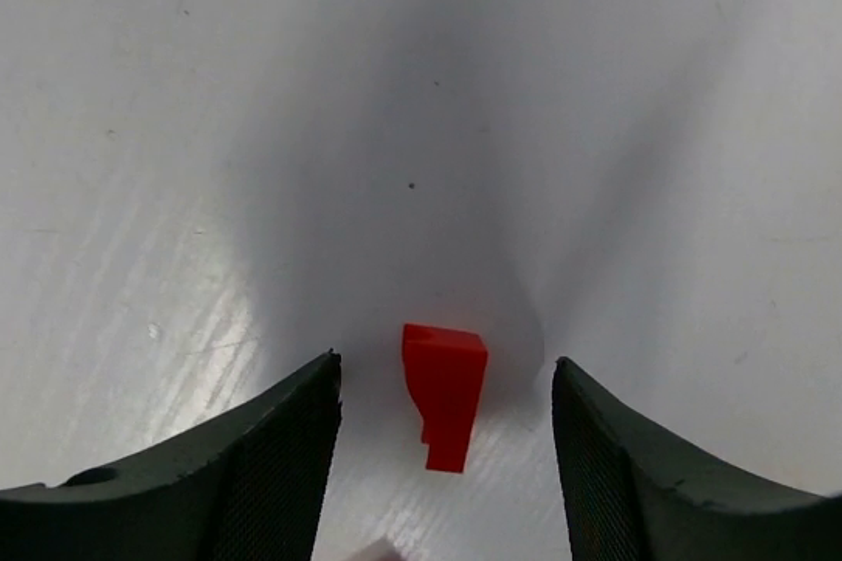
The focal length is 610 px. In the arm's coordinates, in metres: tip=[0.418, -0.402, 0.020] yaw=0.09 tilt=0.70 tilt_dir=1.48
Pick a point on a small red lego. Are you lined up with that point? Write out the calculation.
Small red lego: pixel (444, 360)
Where the gripper would land if it went straight down: (443, 367)
Offset right in the picture ≈ -0.001 m
Offset up in the picture ≈ 0.004 m
Picture right, in the arm's axes = (cos(yaw), sin(yaw)) = (cos(0.09), sin(0.09)) = (0.996, 0.090)
Picture up, in the arm's axes = (-sin(yaw), cos(yaw)) = (-0.090, 0.996)
Move = offset right × picture right + offset up × picture up = -0.001 × (0.996, 0.090) + 0.004 × (-0.090, 0.996) = (-0.001, 0.004) m
Goal = tip + move = (0.418, -0.402) + (-0.001, 0.004) = (0.417, -0.398) m
Length of the move = √((-0.001)² + 0.004²) = 0.004 m
Lined up (within 0.02 m)? 0.004 < 0.02, so yes
